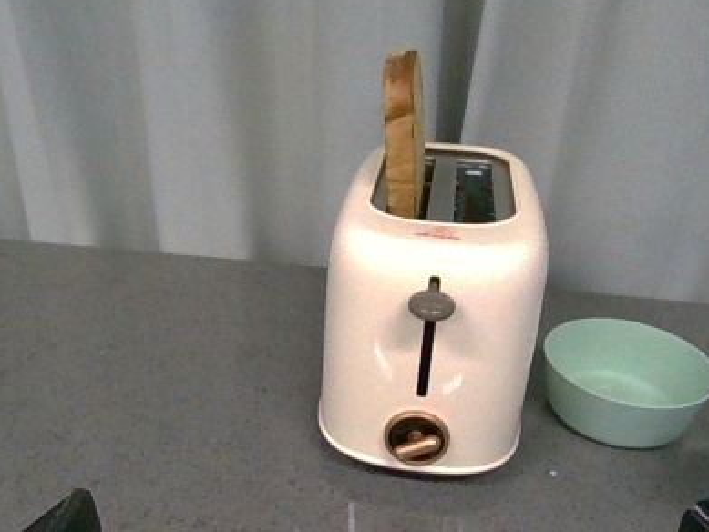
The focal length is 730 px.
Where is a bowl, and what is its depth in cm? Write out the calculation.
Pixel: (629, 385)
Edge pixels: (545, 357), (699, 408)
Span in the image = √((699 - 545)² + (408 - 357)²) = 162 px
Real span ≈ 11.7 cm
Distance from the camera = focal length × real span / span in the image = 730 × 11.7 / 162 = 52.7 cm
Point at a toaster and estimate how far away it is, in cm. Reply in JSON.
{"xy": [434, 294], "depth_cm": 37.4}
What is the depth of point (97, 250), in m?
0.79
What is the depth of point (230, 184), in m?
0.72
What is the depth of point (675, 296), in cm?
71.2
